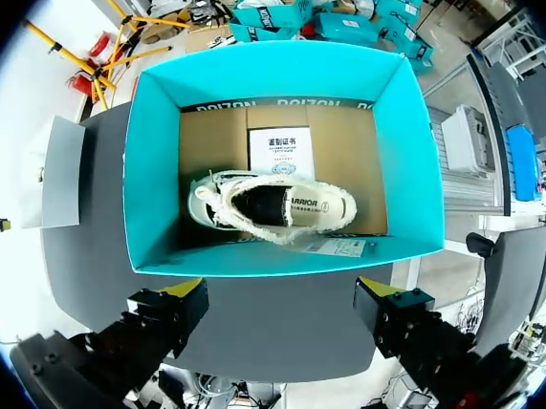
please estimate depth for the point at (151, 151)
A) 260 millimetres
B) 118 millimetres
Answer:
A)
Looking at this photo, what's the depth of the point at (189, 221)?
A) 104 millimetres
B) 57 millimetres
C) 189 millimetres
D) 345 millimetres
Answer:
D)
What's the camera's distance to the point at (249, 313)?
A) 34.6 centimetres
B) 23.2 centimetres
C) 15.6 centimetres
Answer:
A)
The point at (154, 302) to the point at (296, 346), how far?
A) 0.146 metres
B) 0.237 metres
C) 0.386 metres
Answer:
C)
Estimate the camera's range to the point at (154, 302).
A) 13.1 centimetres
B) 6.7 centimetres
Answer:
B)
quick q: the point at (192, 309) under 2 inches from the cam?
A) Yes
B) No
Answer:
B)
